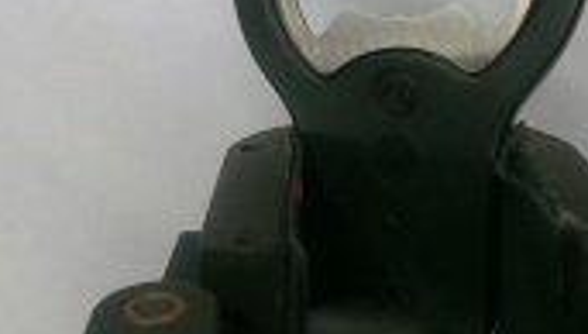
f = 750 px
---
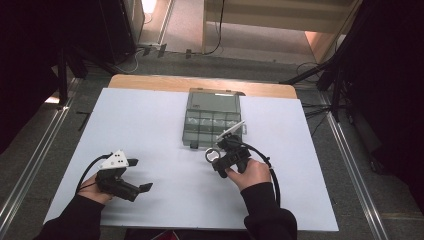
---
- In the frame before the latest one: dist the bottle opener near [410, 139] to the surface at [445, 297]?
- 0.020 metres
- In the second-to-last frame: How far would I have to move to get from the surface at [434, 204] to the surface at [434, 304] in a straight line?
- 0.013 metres
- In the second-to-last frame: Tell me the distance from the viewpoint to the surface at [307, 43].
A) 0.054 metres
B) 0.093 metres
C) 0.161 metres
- B
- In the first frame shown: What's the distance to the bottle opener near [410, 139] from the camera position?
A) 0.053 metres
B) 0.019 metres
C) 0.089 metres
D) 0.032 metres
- C
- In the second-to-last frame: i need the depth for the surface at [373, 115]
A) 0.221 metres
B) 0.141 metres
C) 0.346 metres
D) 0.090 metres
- D
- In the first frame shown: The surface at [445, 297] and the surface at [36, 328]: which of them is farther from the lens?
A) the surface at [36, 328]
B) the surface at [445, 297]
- A
